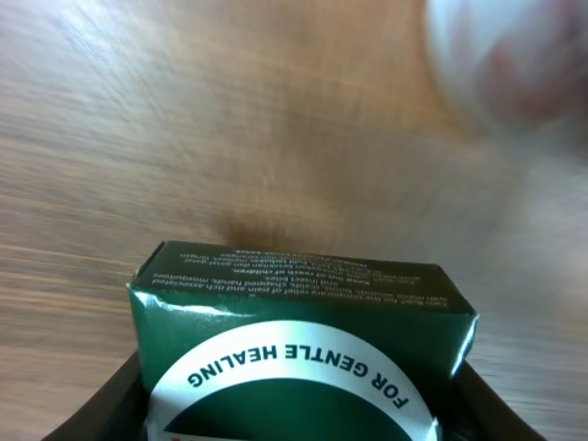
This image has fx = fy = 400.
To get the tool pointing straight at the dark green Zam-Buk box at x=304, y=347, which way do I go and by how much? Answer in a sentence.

Aiming the tool tip at the dark green Zam-Buk box without moving forward requires 0.002 m to the right and 0.024 m up.

